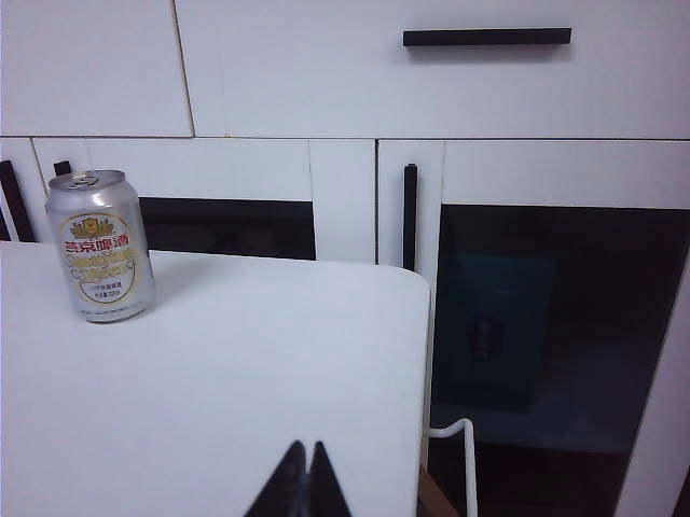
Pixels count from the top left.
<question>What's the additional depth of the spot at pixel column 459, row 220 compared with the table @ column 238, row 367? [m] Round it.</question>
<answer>0.18</answer>
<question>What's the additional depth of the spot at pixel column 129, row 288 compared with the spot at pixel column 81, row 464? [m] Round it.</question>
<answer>0.13</answer>
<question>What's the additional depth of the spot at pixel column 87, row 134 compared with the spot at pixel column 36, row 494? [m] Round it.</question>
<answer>0.30</answer>
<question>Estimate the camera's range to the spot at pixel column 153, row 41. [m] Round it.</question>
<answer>0.50</answer>
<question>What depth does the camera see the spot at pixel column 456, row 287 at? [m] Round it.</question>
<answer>0.57</answer>
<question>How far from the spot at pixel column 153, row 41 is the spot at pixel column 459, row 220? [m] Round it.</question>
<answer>0.36</answer>
